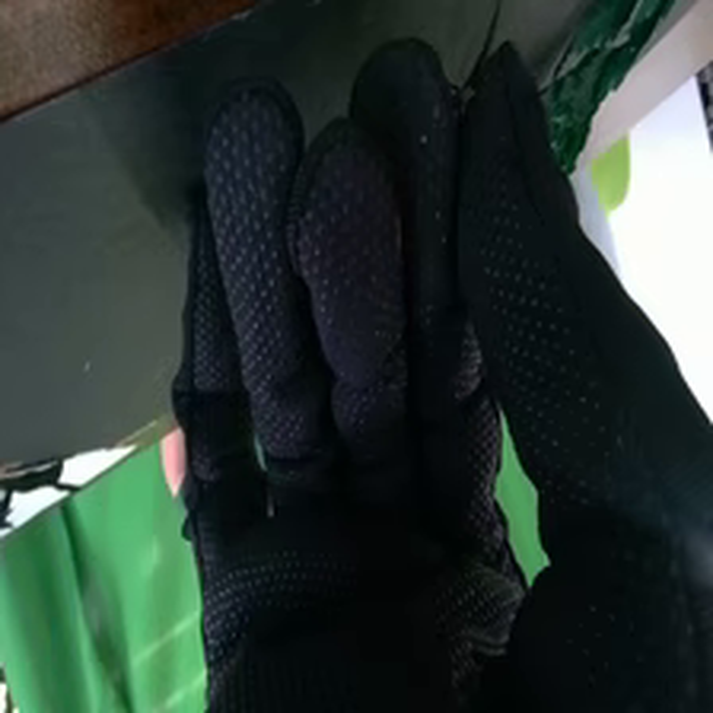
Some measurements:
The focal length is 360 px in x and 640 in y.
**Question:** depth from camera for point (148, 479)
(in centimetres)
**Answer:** 132.2 centimetres

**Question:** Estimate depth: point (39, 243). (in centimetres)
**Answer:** 9.0 centimetres

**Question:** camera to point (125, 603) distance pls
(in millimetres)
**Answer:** 1303 millimetres

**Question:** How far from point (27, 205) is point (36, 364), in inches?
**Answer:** 3.0 inches

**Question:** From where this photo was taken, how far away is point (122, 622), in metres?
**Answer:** 1.297 metres

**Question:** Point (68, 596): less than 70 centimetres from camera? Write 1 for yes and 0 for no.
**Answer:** 0

